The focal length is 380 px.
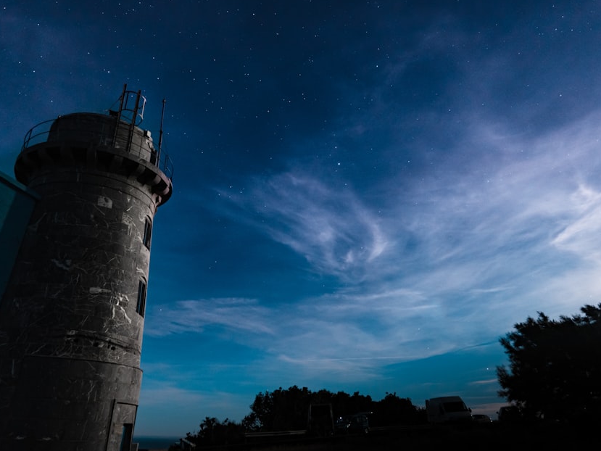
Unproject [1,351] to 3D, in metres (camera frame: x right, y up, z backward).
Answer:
(-9.78, -4.11, -12.88)

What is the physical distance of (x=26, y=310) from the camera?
1344cm

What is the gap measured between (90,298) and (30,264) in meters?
2.44

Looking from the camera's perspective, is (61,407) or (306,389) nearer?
(61,407)

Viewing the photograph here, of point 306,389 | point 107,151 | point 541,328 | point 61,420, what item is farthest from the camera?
point 306,389

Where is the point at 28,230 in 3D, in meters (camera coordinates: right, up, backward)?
(-10.19, -0.20, -14.70)

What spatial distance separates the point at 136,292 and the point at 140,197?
4168mm

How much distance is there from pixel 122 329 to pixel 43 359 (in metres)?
2.54

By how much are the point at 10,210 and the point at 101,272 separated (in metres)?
3.83

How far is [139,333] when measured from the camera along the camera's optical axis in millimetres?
15846

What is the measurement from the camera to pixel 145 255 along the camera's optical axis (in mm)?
17007

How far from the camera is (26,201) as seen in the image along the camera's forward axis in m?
14.8

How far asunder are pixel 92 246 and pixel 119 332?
11.1 ft

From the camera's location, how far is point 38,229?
14.7m

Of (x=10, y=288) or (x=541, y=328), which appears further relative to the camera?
(x=541, y=328)

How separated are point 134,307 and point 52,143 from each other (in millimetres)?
7223

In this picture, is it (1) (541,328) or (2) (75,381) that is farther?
(1) (541,328)

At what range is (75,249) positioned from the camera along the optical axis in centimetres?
1462

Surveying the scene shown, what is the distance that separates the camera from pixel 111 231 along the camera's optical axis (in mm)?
15469

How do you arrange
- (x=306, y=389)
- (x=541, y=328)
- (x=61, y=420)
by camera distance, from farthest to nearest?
(x=306, y=389) > (x=541, y=328) > (x=61, y=420)

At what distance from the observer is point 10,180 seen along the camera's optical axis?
1431 cm

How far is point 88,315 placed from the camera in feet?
45.9

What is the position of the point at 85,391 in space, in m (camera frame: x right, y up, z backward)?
(-7.20, -5.54, -13.13)
